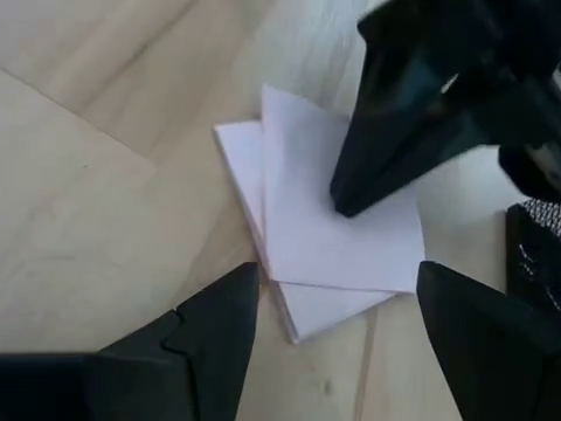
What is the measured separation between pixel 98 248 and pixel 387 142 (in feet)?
0.297

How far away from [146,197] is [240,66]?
63 mm

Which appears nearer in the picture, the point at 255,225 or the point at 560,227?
the point at 255,225

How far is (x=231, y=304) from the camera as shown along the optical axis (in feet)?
0.260

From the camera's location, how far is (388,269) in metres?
0.143

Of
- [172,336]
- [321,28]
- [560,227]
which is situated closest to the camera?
[172,336]

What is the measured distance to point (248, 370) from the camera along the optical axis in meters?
0.100

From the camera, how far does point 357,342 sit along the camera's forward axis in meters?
0.125

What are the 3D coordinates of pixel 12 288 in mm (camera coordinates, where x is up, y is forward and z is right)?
(-16, 78, -54)

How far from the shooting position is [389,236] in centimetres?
15.0

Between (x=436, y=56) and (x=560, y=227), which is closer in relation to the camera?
(x=436, y=56)

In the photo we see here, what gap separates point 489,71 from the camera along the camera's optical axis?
120 mm

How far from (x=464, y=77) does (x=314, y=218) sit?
70 millimetres

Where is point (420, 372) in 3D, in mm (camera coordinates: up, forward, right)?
(-61, 138, 53)

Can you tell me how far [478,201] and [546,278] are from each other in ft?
0.173

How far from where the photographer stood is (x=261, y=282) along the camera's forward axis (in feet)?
0.367

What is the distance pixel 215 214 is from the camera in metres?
0.110

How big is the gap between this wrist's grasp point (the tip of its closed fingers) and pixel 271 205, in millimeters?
31

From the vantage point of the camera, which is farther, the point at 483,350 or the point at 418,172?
the point at 418,172

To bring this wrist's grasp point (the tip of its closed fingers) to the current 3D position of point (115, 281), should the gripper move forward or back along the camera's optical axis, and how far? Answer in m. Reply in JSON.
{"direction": "back", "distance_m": 0.020}

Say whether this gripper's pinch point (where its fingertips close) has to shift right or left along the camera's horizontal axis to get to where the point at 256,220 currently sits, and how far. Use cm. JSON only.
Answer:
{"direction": "left", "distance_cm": 2.4}

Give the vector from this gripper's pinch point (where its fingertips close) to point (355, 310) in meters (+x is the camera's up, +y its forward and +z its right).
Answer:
(-0.015, 0.019, 0.009)

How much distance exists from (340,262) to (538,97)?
8.5cm

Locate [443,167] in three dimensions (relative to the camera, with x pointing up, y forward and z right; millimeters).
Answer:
(23, 200, 89)

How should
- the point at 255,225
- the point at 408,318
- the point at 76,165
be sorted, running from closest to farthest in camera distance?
the point at 76,165 < the point at 255,225 < the point at 408,318

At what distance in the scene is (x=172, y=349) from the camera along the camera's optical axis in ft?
0.200

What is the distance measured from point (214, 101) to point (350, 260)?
7.1 cm
